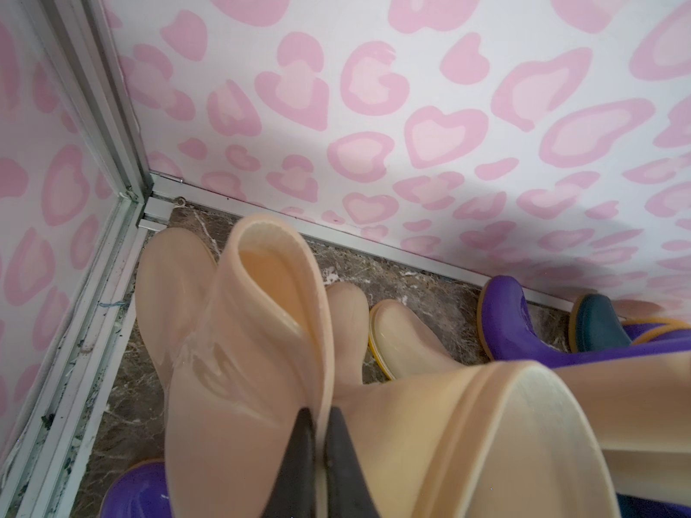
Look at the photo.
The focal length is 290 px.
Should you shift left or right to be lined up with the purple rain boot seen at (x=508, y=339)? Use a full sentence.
Relative to my fingers, the purple rain boot seen at (x=508, y=339) is on my right.
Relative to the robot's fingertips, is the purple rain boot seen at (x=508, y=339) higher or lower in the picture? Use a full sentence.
The purple rain boot seen at (x=508, y=339) is higher in the picture.
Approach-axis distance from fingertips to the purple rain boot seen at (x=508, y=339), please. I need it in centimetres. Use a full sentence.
Counting only the direction the gripper points, the purple rain boot seen at (x=508, y=339) is ahead of the jaw tips by 25.6 centimeters.
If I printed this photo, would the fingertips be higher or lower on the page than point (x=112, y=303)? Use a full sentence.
The fingertips are lower in the photo.
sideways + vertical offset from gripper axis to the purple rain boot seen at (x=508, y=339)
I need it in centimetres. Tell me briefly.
You'd move 26.9 centimeters right and 19.3 centimeters down.
